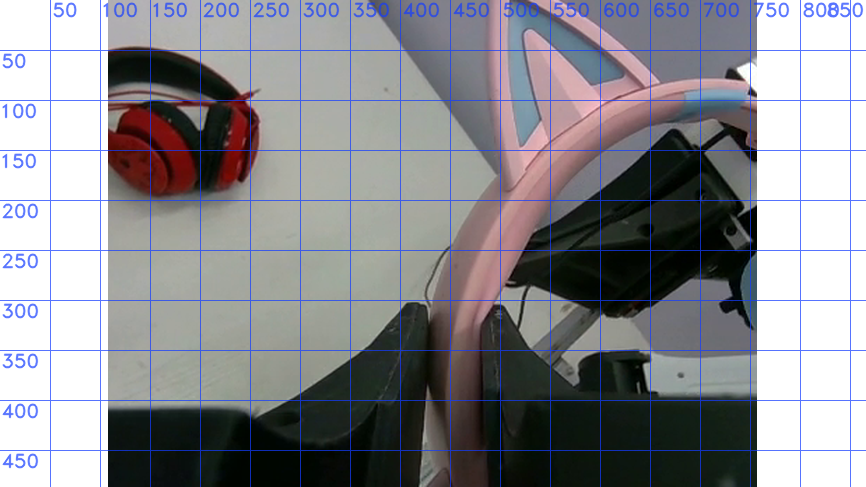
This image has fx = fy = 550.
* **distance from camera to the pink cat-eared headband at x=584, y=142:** 0.133 m
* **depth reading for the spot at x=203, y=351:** 0.507 m
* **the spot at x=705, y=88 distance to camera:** 0.149 m
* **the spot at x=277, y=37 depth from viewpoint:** 0.779 m
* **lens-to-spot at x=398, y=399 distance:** 0.085 m
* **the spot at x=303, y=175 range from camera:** 0.675 m
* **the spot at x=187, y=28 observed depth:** 0.698 m
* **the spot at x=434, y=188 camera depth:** 0.792 m
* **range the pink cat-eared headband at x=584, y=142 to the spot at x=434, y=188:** 0.662 m
